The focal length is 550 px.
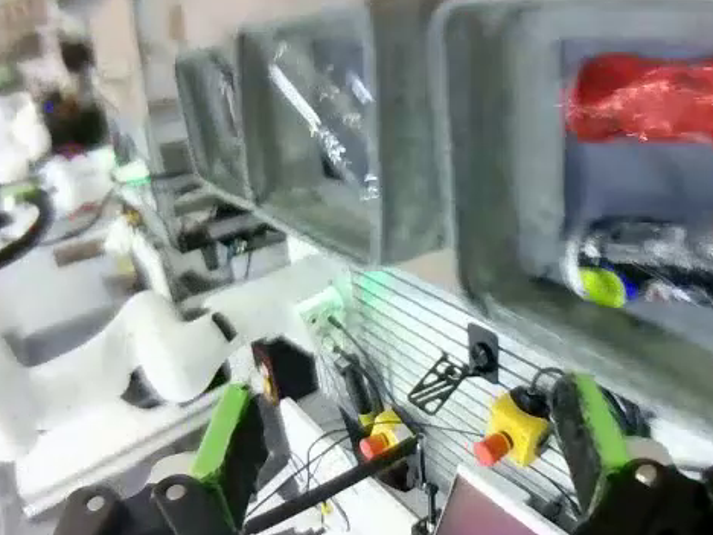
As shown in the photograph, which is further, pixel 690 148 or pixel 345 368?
pixel 345 368

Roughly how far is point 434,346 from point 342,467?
1.307 feet

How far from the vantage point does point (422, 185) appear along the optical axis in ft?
1.381

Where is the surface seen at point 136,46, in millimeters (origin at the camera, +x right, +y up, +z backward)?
(-896, 871, -1976)

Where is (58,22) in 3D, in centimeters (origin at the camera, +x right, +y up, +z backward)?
(-250.7, 198.4, -380.0)

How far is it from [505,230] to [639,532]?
34.8 centimetres

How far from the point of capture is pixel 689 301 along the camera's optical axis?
1.006 feet

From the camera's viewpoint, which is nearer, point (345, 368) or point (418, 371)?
point (418, 371)

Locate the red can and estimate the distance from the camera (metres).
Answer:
[665, 101], 0.250 metres

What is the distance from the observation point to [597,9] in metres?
0.291

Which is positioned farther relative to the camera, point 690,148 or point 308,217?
point 308,217

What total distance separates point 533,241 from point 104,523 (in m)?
0.374

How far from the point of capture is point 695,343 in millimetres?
317

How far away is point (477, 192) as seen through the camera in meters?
0.382

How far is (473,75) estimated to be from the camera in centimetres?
34.8

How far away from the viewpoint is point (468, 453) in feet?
2.808

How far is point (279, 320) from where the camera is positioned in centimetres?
101.5

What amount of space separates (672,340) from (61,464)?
3.684 meters
